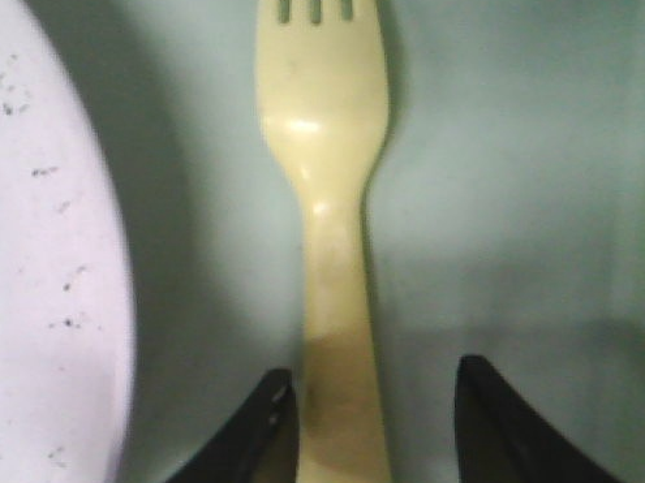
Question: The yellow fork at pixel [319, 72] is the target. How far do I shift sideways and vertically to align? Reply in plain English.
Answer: Needs 13 mm left and 57 mm up to point at the yellow fork at pixel [319, 72].

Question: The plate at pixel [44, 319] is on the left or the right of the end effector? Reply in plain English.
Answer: Going by the photo, left.

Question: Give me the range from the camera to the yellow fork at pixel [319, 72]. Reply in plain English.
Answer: 124 mm or so.

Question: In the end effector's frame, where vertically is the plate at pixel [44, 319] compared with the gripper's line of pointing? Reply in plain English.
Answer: Looks like 10 mm up.

